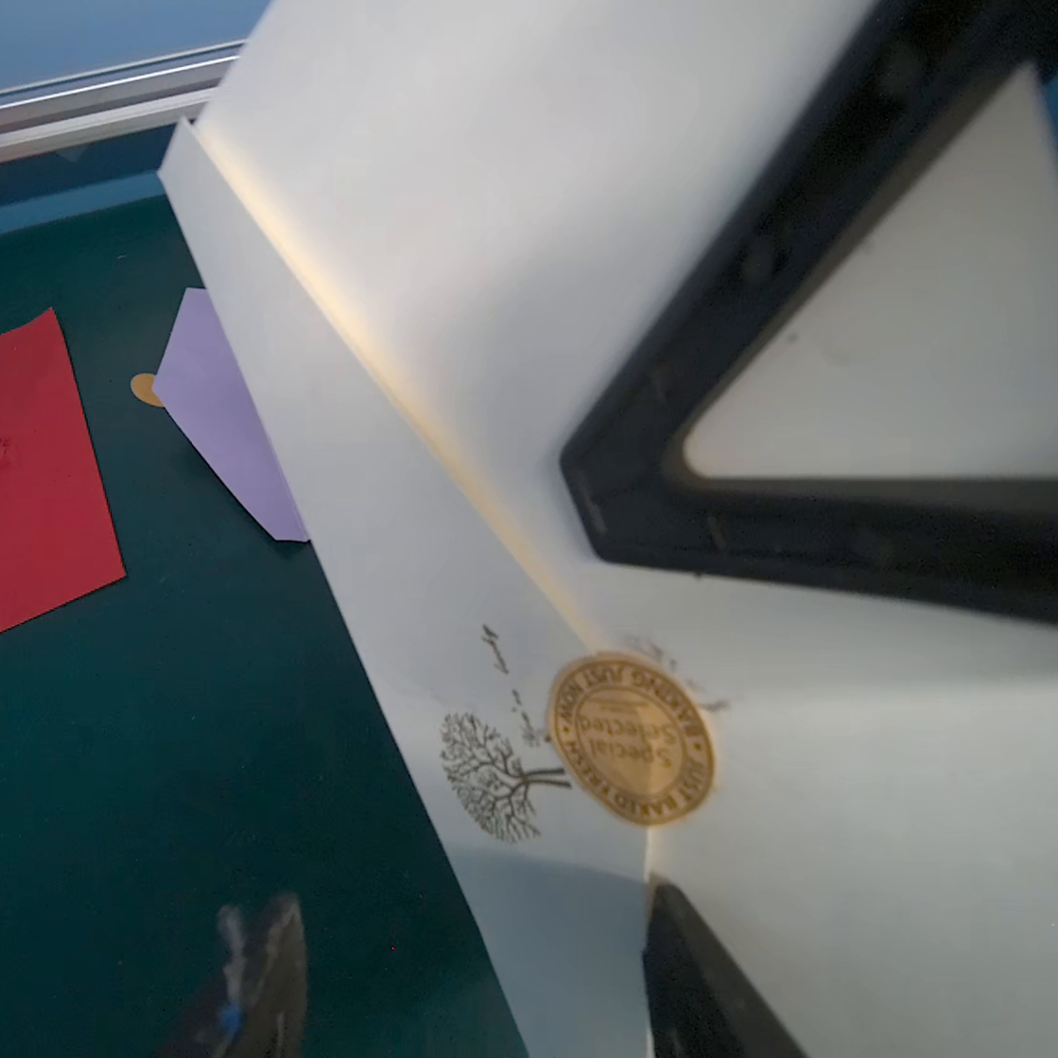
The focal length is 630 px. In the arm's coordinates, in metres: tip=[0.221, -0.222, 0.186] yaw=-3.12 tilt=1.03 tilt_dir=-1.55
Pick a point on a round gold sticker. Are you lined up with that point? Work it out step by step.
Round gold sticker: at (632, 737)
Going straight down, the gripper lands at: (475, 916)
Gap right in the image ≈ 0.021 m
Gap up in the image ≈ 0.017 m
Image right, in the arm's axes = (cos(yaw), sin(yaw)) = (cos(-3.12), sin(-3.12)) = (-1.000, -0.022)
Image up, in the arm's axes = (-sin(yaw), cos(yaw)) = (0.022, -1.000)
Move = gap right × image right + gap up × image up = 0.021 × (-1.000, -0.022) + 0.017 × (0.022, -1.000) = (-0.021, -0.017) m
Target = tip + move = (0.221, -0.222) + (-0.021, -0.017) = (0.200, -0.239) m
Distance to move = √((-0.021)² + (-0.017)²) = 0.027 m
Lined up (within 0.02 m)? 0.027 ≥ 0.02, so no
